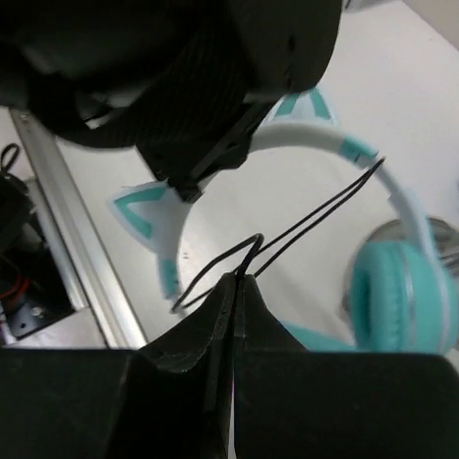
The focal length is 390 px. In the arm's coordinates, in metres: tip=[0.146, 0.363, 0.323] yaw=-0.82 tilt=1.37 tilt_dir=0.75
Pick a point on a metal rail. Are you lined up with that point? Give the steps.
Metal rail: at (78, 246)
Where the gripper would land, going straight down: (239, 385)
Offset right in the picture ≈ -0.206 m
Offset up in the picture ≈ 0.160 m
Picture right, in the arm's axes = (cos(yaw), sin(yaw)) = (cos(-0.82), sin(-0.82)) = (0.682, -0.731)
Picture up, in the arm's axes = (-sin(yaw), cos(yaw)) = (0.731, 0.682)
Move = offset right * picture right + offset up * picture up = -0.206 * (0.682, -0.731) + 0.160 * (0.731, 0.682) = (-0.024, 0.260) m
New position = tip + move = (0.146, 0.363) + (-0.024, 0.260) = (0.122, 0.623) m
Distance to move = sqrt((-0.024)^2 + 0.260^2) = 0.261 m
Lined up (within 0.02 m)? 0.261 >= 0.02, so no
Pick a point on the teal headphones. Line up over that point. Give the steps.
Teal headphones: at (402, 285)
Where the gripper would land, going straight down: (239, 385)
Offset right in the picture ≈ 0.093 m
Offset up in the picture ≈ 0.025 m
Picture right, in the arm's axes = (cos(yaw), sin(yaw)) = (cos(-0.82), sin(-0.82)) = (0.682, -0.731)
Picture up, in the arm's axes = (-sin(yaw), cos(yaw)) = (0.731, 0.682)
Move = offset right * picture right + offset up * picture up = 0.093 * (0.682, -0.731) + 0.025 * (0.731, 0.682) = (0.082, -0.051) m
New position = tip + move = (0.146, 0.363) + (0.082, -0.051) = (0.228, 0.312) m
Distance to move = sqrt(0.082^2 + (-0.051)^2) = 0.097 m
Lined up to begin with (within 0.02 m)? 0.097 >= 0.02, so no
